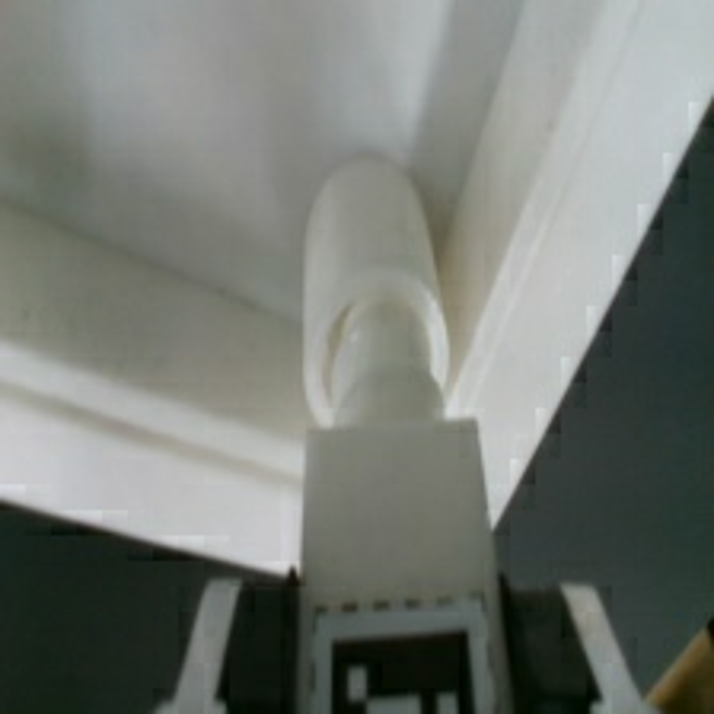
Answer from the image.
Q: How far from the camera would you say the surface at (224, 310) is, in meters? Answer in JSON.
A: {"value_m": 0.131}
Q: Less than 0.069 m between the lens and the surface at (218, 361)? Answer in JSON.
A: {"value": false}
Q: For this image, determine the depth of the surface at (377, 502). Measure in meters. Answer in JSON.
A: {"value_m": 0.074}
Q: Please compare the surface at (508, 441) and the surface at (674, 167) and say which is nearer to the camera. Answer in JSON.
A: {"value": "surface at (674, 167)"}
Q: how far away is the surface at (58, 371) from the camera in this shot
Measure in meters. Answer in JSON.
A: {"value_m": 0.108}
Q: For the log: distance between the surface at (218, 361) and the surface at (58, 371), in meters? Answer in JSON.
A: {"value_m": 0.033}
